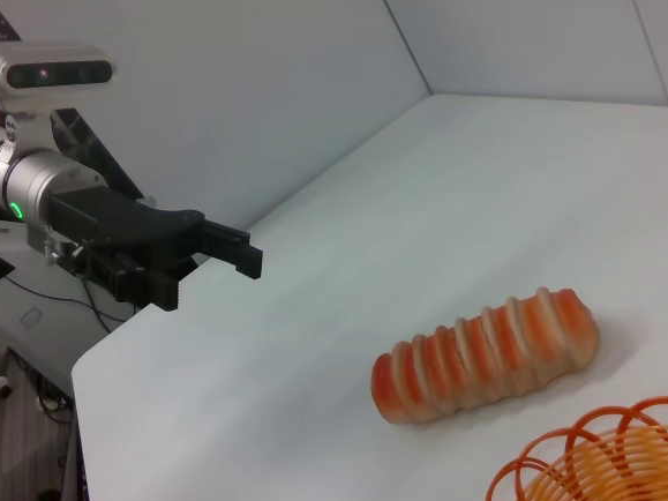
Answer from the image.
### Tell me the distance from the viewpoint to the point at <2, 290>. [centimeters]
150.2 centimeters.

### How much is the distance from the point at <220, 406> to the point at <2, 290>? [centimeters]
108.0 centimeters.

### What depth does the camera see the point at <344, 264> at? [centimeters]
70.0 centimeters.

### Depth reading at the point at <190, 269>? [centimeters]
93.9 centimeters.

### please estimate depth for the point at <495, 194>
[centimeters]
64.9 centimeters.

